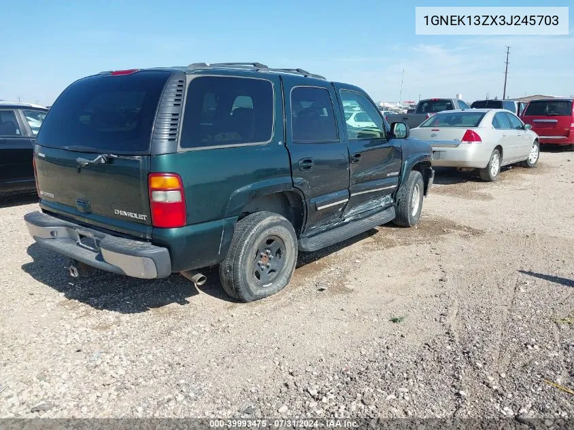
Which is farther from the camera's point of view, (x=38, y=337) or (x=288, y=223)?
(x=288, y=223)

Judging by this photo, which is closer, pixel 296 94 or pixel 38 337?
pixel 38 337

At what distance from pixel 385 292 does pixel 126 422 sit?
2.54m

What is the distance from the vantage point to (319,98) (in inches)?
182

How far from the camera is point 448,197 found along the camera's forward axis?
28.0 feet

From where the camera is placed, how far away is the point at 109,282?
14.3 feet

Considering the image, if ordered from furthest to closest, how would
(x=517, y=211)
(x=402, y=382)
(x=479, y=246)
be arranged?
(x=517, y=211)
(x=479, y=246)
(x=402, y=382)

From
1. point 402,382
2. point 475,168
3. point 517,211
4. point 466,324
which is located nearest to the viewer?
point 402,382

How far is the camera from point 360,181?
501 centimetres

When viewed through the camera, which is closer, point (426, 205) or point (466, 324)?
point (466, 324)

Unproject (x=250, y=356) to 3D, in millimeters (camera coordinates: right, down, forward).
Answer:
(-252, 980, 3211)

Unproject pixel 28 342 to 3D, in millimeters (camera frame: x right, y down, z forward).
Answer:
(-1854, 914, 3332)

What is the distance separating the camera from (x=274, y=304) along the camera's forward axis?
13.1 ft

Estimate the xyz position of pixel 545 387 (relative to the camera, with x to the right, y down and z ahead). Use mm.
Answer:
(1593, 1063, 2852)

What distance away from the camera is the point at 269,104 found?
399cm

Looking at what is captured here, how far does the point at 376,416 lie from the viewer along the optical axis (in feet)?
8.56

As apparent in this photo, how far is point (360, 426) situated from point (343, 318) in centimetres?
127

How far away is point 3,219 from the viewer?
6.66 metres

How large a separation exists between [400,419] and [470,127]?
315 inches

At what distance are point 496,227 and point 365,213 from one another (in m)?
2.29

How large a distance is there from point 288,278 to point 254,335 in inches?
35.6

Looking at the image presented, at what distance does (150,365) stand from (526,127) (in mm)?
10824

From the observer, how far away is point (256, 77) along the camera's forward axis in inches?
155
